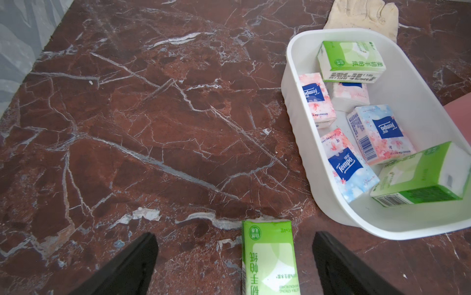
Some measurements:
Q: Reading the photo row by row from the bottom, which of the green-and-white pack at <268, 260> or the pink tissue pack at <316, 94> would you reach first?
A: The green-and-white pack
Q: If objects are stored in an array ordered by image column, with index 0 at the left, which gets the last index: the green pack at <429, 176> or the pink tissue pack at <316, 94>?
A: The green pack
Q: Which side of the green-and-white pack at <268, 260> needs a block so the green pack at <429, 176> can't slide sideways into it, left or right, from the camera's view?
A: Right
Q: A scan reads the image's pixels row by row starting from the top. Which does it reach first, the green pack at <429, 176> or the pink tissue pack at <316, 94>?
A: The pink tissue pack
